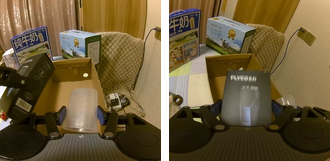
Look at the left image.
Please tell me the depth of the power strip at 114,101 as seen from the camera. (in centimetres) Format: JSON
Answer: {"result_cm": 70.8}
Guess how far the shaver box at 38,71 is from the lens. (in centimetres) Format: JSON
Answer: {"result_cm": 14.8}
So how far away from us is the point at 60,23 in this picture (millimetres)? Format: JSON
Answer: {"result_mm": 1249}
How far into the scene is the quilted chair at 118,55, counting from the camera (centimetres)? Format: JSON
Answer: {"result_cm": 65.9}
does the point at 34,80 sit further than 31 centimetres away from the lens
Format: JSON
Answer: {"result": false}
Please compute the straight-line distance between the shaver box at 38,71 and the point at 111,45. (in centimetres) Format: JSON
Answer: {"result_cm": 61.1}
